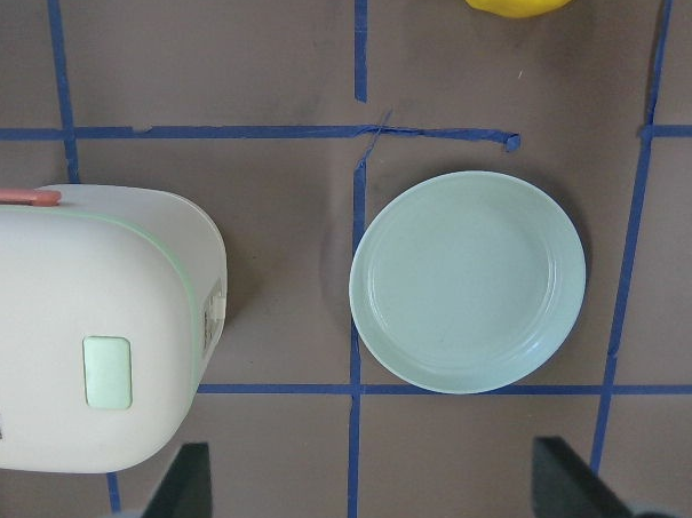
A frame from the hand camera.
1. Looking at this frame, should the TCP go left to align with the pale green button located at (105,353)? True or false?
true
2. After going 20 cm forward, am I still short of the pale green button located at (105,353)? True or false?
false
